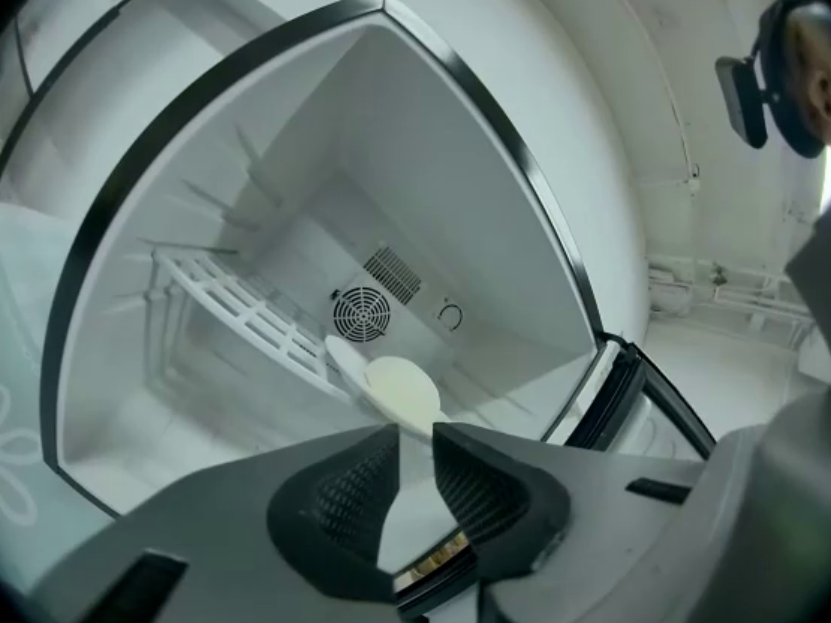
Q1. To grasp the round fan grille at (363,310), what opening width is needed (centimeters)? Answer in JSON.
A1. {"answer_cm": 7.6}

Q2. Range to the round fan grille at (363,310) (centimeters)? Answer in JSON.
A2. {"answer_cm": 30.0}

